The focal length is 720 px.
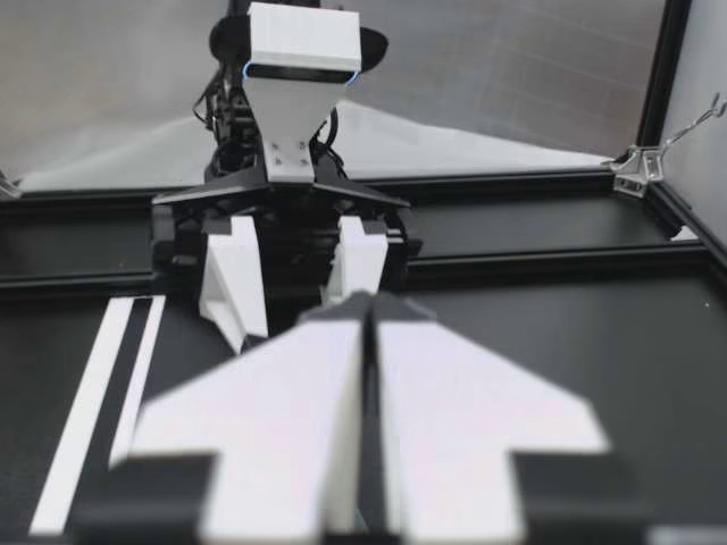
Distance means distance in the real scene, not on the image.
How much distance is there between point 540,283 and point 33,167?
58.1 cm

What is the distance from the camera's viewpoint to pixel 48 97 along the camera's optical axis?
792mm

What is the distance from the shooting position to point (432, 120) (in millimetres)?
928

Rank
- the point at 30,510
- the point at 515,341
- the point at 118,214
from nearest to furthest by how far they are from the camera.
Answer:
the point at 30,510 < the point at 515,341 < the point at 118,214

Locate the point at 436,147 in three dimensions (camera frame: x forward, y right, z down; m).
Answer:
(0.896, 0.095, -0.169)

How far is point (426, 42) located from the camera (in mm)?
872

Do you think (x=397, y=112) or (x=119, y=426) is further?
(x=397, y=112)

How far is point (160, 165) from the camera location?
0.832 metres

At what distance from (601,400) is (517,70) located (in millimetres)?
489

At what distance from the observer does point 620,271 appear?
0.665 meters

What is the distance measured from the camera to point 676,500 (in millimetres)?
454

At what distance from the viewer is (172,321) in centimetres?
60.0

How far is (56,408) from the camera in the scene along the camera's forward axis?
51.8cm

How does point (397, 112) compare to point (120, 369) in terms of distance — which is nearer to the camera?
point (120, 369)

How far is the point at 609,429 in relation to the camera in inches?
19.83

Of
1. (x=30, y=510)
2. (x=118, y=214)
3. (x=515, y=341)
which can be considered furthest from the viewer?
(x=118, y=214)

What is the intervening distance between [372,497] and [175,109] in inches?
22.03

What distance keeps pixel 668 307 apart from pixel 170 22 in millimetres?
585

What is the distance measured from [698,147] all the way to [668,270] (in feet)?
0.620

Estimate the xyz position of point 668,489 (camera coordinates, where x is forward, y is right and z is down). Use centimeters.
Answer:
(46.1, 19.7, 13.2)

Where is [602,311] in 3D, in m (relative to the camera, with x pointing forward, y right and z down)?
(0.617, 0.207, 0.024)

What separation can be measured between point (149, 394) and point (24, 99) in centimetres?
43.6

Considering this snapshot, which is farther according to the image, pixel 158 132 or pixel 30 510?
pixel 158 132
